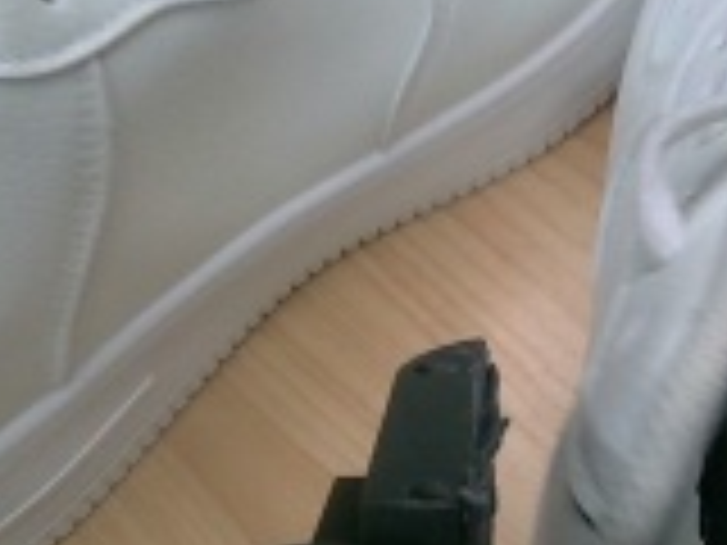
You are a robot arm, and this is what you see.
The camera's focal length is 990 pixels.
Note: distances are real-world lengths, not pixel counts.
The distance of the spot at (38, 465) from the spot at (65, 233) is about 6 centimetres.
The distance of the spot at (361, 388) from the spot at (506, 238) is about 5 centimetres.
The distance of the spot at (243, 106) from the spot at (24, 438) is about 8 centimetres.
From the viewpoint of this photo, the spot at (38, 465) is 21 centimetres away.
